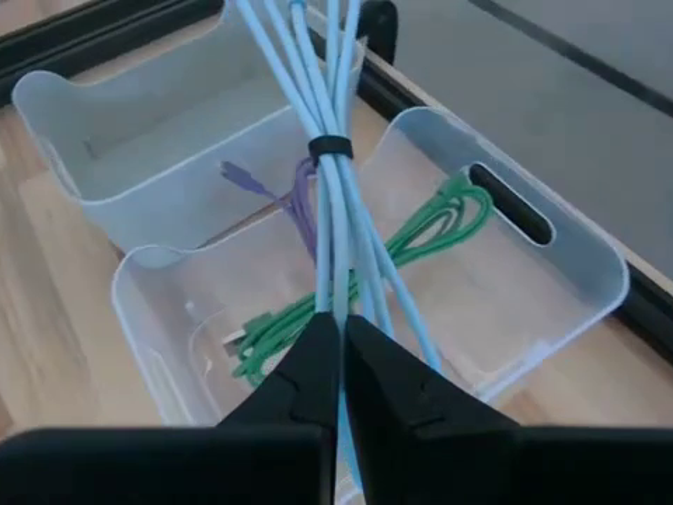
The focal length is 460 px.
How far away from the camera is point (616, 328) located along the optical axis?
0.268 metres

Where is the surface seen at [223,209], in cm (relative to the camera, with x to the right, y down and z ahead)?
(-7.2, -2.7, 28.2)

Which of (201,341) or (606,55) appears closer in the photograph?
(201,341)

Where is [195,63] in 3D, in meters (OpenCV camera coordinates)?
(-0.107, -0.143, 0.336)

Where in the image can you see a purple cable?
(299,197)

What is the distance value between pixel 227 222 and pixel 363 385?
23.1 cm

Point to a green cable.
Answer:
(422,240)

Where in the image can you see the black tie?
(330,147)

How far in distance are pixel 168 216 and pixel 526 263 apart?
21.6 centimetres

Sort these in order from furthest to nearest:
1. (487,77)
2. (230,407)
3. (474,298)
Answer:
1. (487,77)
2. (474,298)
3. (230,407)

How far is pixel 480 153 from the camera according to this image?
23.9 cm

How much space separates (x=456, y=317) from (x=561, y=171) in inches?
56.26

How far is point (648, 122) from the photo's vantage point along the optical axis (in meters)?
1.625

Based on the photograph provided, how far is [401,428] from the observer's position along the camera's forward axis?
2.47 inches

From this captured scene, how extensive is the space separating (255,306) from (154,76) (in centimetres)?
18.9

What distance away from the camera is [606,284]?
0.258m

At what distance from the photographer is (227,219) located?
0.964 feet

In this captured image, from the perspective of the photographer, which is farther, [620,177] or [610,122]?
[610,122]

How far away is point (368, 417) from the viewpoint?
7.9 cm

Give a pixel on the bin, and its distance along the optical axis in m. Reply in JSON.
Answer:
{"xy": [606, 267], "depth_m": 0.240}

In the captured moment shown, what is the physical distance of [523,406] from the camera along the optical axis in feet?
0.804
